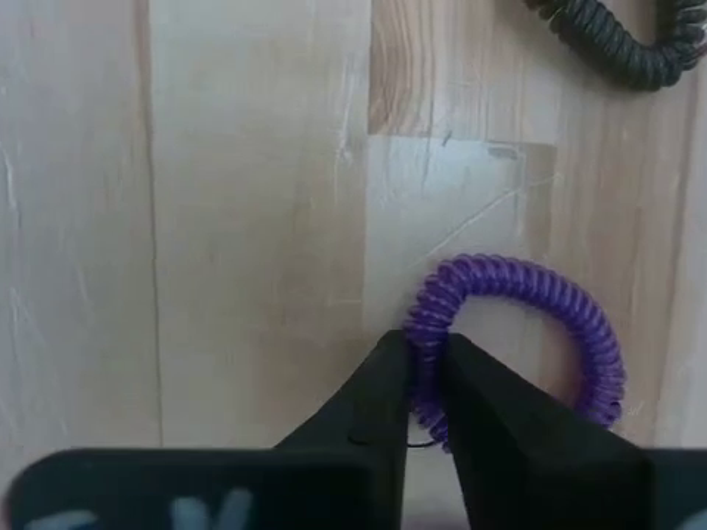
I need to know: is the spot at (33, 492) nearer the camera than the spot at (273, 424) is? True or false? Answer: true
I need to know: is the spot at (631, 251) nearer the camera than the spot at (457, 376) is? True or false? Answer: false
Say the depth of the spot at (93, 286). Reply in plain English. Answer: From the lens, the spot at (93, 286) is about 9.7cm away.
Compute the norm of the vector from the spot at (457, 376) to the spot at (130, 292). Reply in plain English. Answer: Between the spot at (457, 376) and the spot at (130, 292), the distance is 6.6cm.
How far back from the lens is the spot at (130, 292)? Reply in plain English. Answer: From where the picture was taken, the spot at (130, 292) is about 9.7cm away.
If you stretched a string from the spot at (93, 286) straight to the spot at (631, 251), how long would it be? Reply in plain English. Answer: The direct distance between the spot at (93, 286) and the spot at (631, 251) works out to 11.5cm.
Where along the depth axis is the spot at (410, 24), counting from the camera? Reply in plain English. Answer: The spot at (410, 24) is at a depth of 9.5cm.
